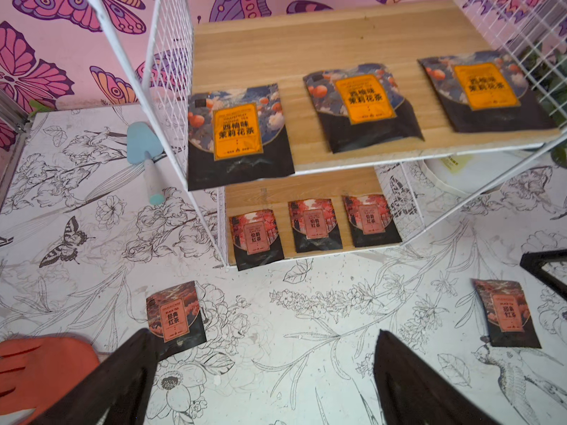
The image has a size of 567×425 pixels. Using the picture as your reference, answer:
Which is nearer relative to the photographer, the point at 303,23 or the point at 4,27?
the point at 303,23

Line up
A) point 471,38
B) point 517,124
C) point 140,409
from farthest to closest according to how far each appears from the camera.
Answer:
point 471,38
point 517,124
point 140,409

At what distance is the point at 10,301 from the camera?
13.62 inches

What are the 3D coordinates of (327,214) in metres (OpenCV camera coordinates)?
(0.074, 0.003, 0.418)

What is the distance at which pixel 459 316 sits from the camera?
38.3 cm

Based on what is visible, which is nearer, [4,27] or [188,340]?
[188,340]

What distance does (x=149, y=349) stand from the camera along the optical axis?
0.295 feet

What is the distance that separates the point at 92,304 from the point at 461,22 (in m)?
0.590

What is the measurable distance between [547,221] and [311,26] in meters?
0.513

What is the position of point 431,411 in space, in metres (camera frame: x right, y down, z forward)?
(0.040, 0.051, 0.069)

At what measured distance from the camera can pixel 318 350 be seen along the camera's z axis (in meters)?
0.352

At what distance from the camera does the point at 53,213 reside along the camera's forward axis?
1.326 feet

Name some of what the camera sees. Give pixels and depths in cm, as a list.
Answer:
- tea bags (363,103): 20.3 cm
- teal spatula (142,143): 46.5 cm
- orange glove (28,371): 30.1 cm

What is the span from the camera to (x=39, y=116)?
1.608ft

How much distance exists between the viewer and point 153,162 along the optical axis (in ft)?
1.501

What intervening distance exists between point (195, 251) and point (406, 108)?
34.8 centimetres

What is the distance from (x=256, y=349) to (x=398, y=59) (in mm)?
373

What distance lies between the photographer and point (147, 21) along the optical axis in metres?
0.431
